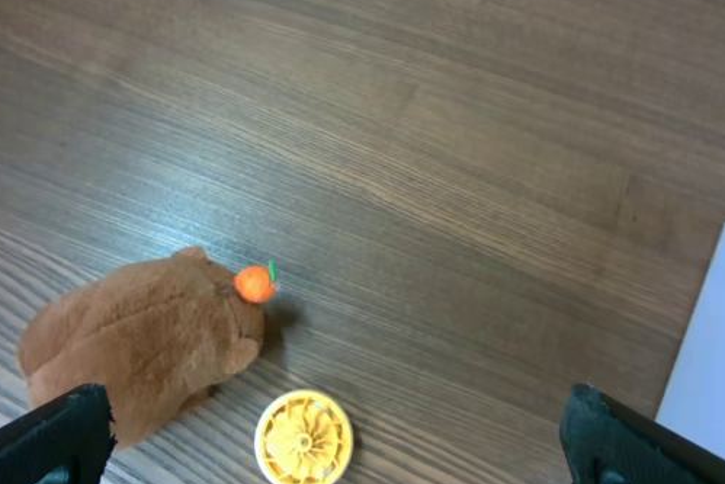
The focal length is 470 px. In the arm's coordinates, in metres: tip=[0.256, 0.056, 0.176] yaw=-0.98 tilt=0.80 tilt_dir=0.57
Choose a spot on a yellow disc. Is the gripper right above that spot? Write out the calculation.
Yellow disc: pixel (304, 428)
Going straight down, the gripper lands at: (328, 409)
Offset right in the image ~ -0.012 m
Offset up in the image ~ -0.009 m
Image right, in the arm's axes = (cos(yaw), sin(yaw)) = (cos(-0.98), sin(-0.98)) = (0.557, -0.830)
Image up, in the arm's axes = (-sin(yaw), cos(yaw)) = (0.830, 0.557)
Move = offset right * image right + offset up * image up = -0.012 * (0.557, -0.830) + (-0.009) * (0.830, 0.557) = (-0.014, 0.005) m
New position = tip + move = (0.256, 0.056) + (-0.014, 0.005) = (0.242, 0.061) m
Distance to move = sqrt((-0.014)**2 + 0.005**2) = 0.015 m
Lined up (within 0.02 m)? 0.015 < 0.02, so yes
